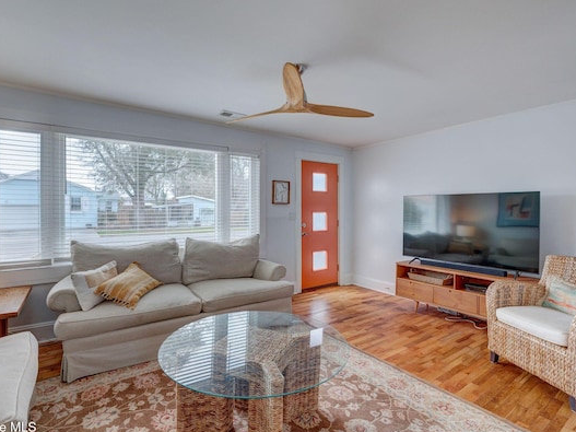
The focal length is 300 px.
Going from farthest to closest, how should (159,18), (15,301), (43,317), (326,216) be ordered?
(326,216)
(43,317)
(15,301)
(159,18)

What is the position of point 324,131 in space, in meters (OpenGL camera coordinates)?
(0.50, 1.16, -4.09)

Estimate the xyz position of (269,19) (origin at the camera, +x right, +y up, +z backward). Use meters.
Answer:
(-0.11, 1.13, -1.70)

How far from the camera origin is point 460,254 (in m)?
3.46

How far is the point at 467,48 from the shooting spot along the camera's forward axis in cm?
198

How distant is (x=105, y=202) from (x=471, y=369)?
3.74 m

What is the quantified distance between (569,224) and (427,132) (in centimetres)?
187

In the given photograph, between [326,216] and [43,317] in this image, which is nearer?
[43,317]

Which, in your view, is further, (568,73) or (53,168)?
(53,168)

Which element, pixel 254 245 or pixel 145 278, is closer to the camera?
pixel 145 278

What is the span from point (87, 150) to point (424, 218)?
3944 mm

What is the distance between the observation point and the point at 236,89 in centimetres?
269

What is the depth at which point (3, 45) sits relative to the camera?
6.56ft

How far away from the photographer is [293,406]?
67.8 inches

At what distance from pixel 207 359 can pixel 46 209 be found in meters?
2.31

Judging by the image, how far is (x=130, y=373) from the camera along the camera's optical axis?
229 cm

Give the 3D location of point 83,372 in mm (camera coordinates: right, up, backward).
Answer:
(-1515, -1159, -2191)

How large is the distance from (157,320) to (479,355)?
279 centimetres

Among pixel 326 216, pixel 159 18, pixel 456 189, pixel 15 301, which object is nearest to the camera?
pixel 159 18

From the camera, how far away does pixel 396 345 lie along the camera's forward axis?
9.25ft

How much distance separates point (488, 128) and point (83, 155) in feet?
14.6

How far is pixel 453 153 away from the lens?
3.81 m

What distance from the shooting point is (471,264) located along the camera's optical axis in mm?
3349
